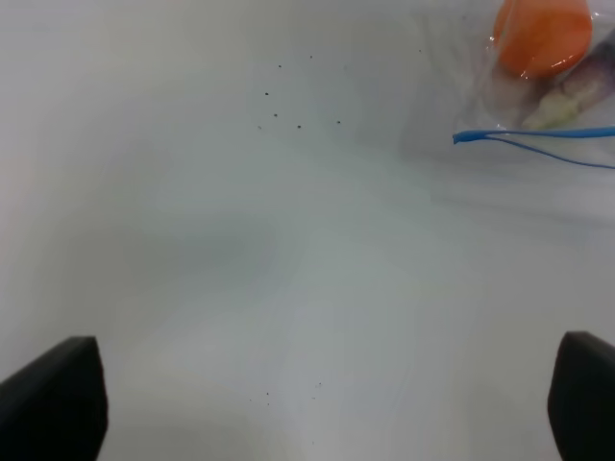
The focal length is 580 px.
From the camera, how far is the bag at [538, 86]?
40.2 cm
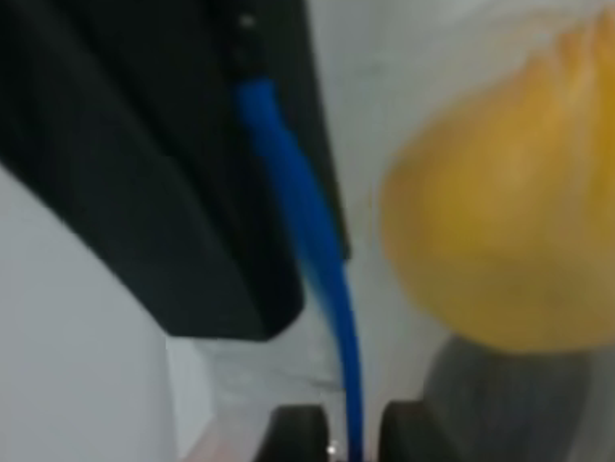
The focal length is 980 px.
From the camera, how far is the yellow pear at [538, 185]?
18.2 cm
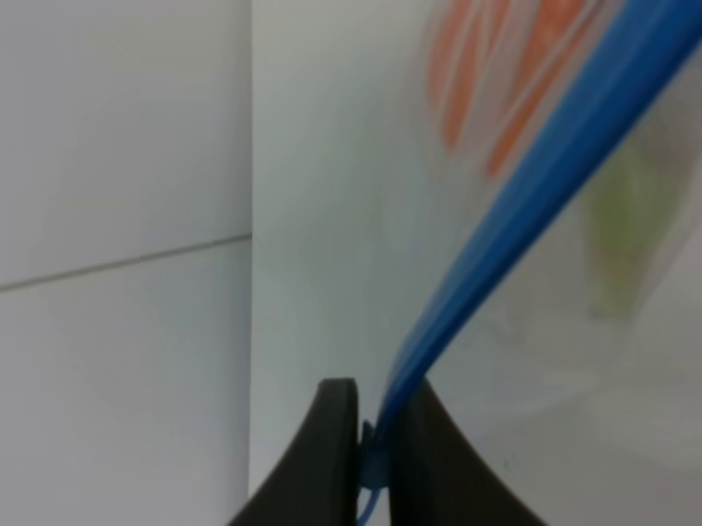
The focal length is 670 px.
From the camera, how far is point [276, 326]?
45.3 cm
